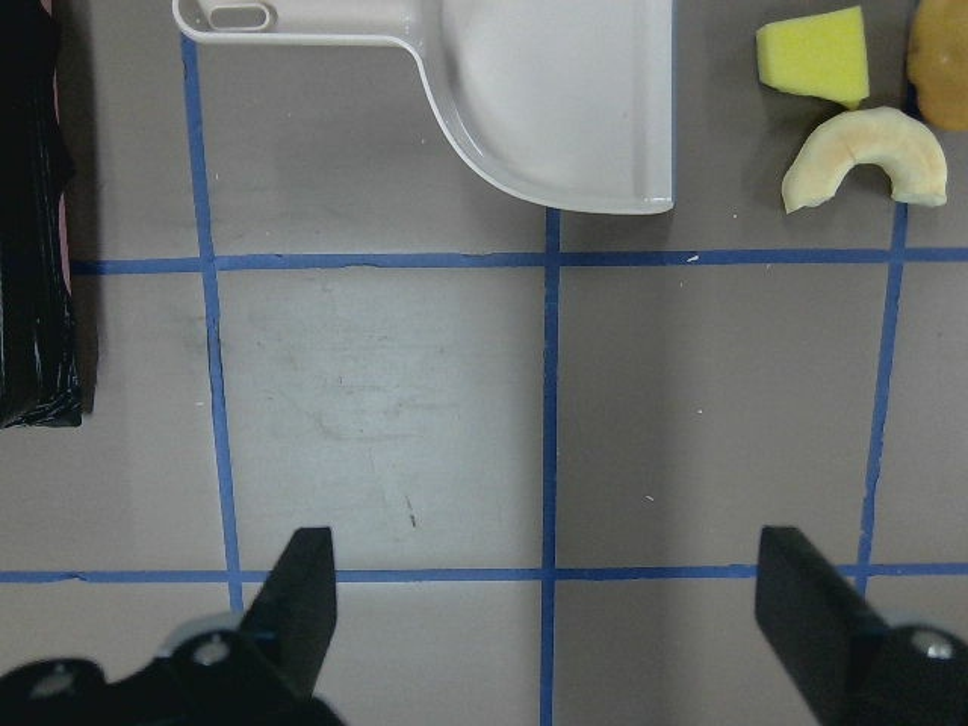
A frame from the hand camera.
Sideways, where's the dustpan handle located at [307, 29] compared to the fingertips? In metres, please.

0.121 m to the left or so.

In the gripper's frame of reference, is the dustpan handle located at [307, 29] up or down from the jaws' axis, and how much? In metres, please.

Estimate: 0.169 m up.

